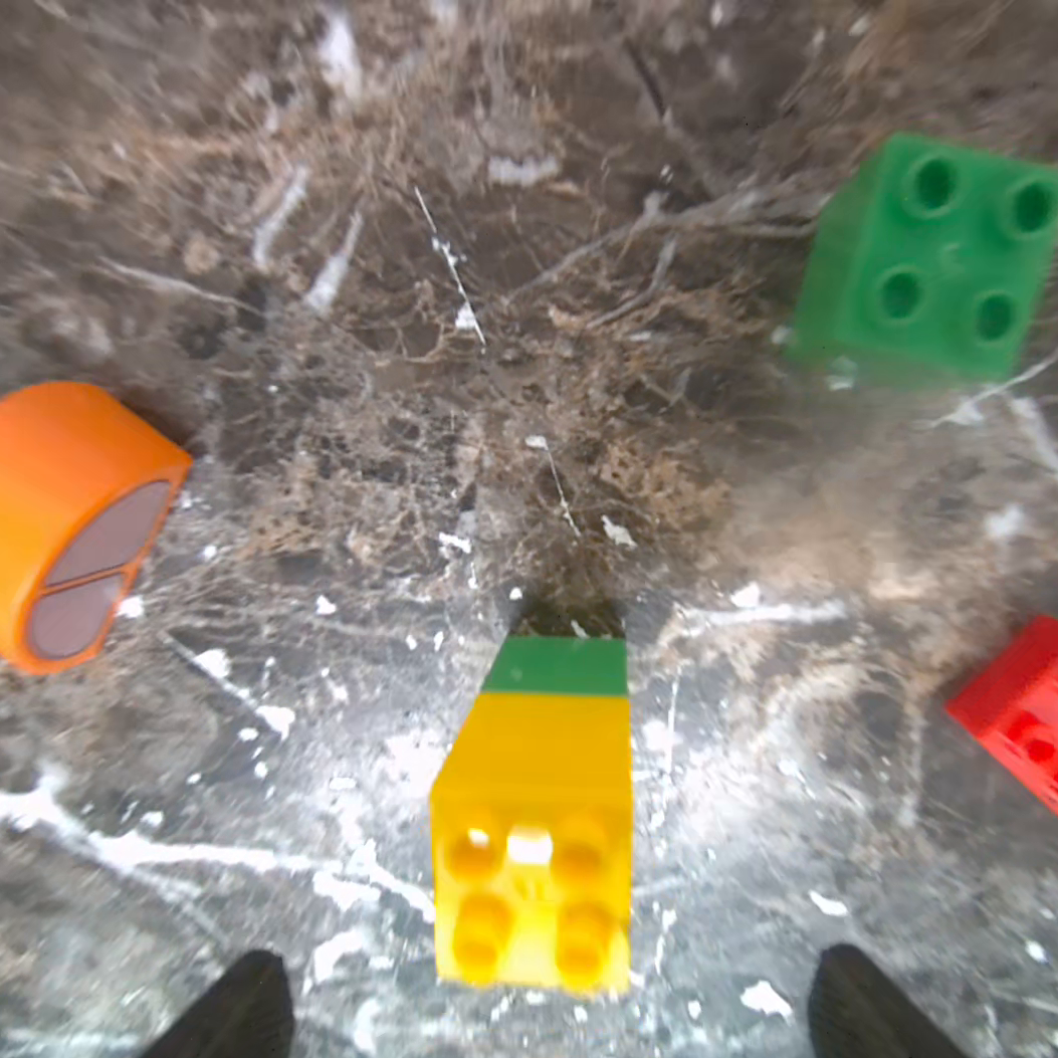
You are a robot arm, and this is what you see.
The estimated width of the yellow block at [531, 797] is 1.2 inches.
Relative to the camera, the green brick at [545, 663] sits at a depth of 6.2 inches.
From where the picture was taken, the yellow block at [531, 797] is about 4.1 inches away.
